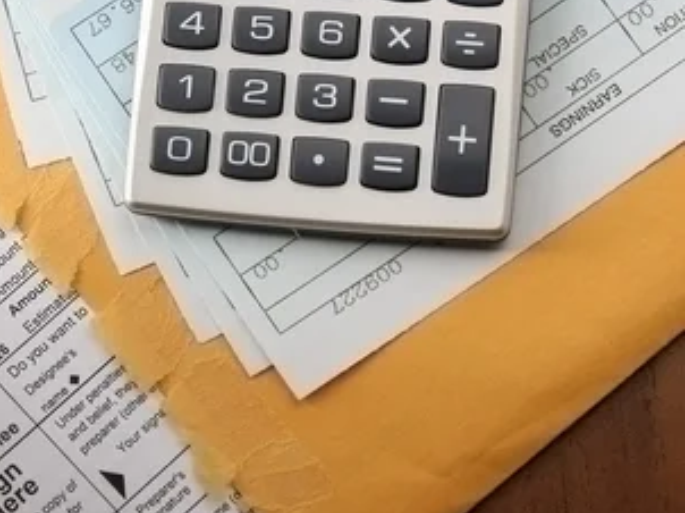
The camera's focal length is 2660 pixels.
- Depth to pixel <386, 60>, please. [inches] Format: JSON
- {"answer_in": 19.0}
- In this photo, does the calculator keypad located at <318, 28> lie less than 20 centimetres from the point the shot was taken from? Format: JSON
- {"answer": false}
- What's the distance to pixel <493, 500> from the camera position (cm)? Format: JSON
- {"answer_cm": 47.9}
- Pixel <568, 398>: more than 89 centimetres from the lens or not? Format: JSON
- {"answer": false}
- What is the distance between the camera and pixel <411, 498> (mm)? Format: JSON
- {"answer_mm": 480}
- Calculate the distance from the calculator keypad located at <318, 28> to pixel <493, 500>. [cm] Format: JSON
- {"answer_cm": 9.1}
